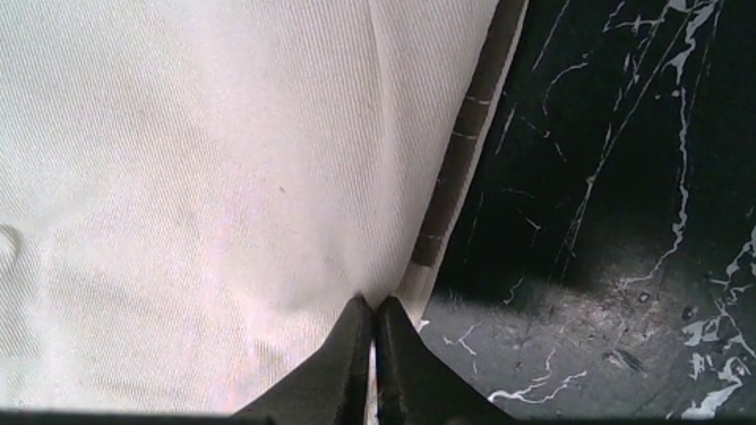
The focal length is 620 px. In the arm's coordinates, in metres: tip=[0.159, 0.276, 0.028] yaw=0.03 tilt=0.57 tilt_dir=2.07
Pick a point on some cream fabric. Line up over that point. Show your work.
Cream fabric: at (171, 117)
Going straight down, the gripper lands at: (396, 284)
Gap right in the picture ≈ -0.059 m
Gap up in the picture ≈ 0.042 m
Picture right, in the arm's axes = (cos(yaw), sin(yaw)) = (cos(0.03), sin(0.03)) = (1.000, 0.030)
Picture up, in the arm's axes = (-sin(yaw), cos(yaw)) = (-0.030, 1.000)
Move = gap right × picture right + gap up × picture up = -0.059 × (1.000, 0.030) + 0.042 × (-0.030, 1.000) = (-0.060, 0.040) m
Target = tip + move = (0.159, 0.276) + (-0.060, 0.040) = (0.099, 0.316) m
Distance to move = √((-0.060)² + 0.040²) = 0.072 m
Lined up before the move (within 0.02 m)? 0.072 ≥ 0.02, so no
